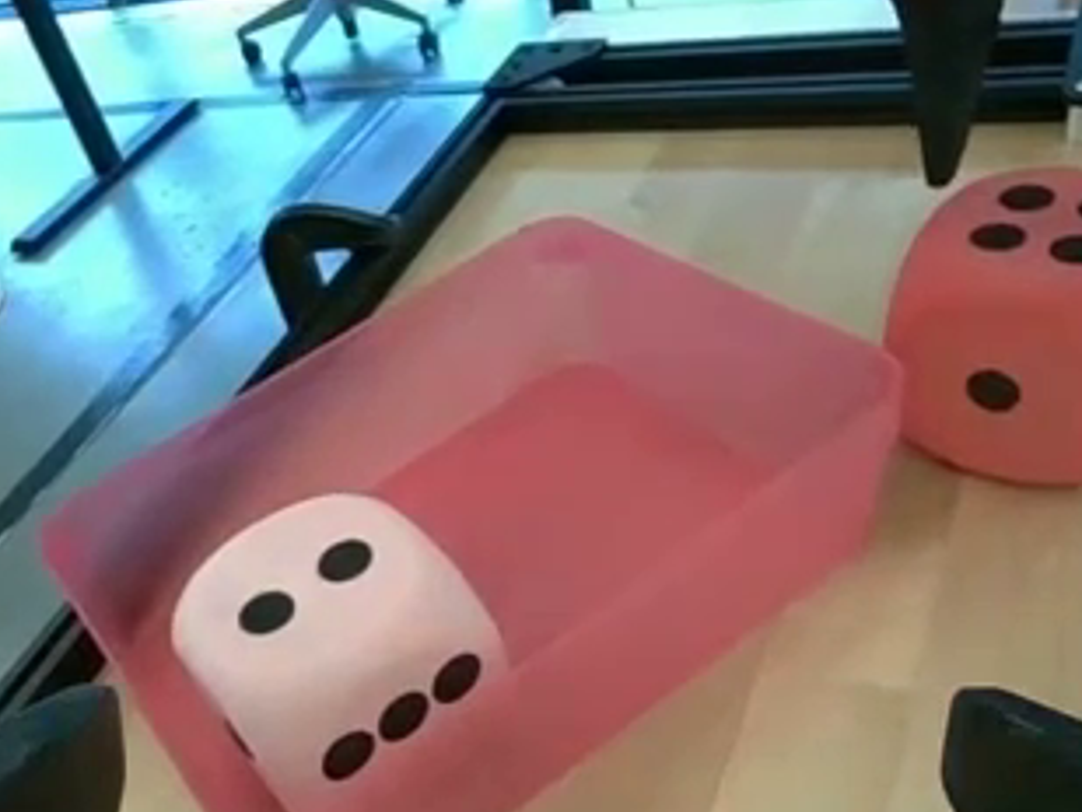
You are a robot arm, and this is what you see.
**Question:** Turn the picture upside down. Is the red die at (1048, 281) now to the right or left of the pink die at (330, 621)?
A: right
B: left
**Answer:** B

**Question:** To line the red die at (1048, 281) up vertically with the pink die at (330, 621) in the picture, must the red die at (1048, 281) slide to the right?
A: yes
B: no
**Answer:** B

